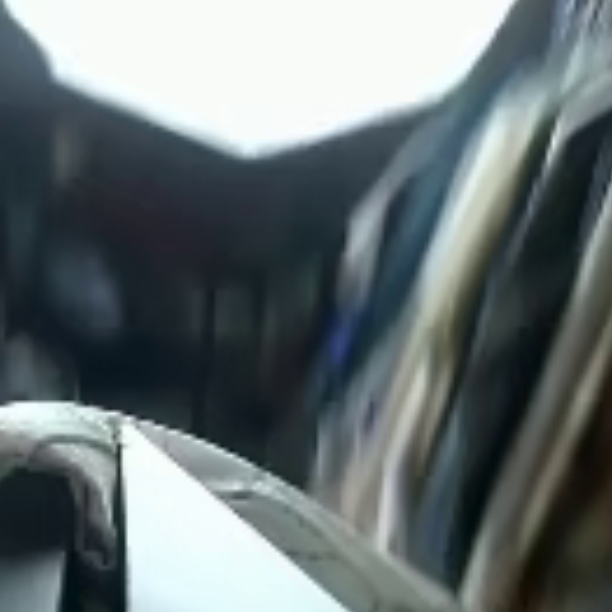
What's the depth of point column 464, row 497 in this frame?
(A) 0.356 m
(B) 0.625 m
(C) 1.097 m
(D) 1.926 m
(C)
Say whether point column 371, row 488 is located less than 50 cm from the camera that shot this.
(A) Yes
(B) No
(B)
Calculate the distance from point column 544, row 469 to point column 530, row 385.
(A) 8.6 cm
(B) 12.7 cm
(A)
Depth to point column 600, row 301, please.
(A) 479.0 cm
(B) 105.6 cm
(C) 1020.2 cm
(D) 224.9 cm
(B)
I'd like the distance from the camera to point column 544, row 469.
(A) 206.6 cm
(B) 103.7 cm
(B)
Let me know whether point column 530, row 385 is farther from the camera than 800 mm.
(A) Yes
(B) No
(A)
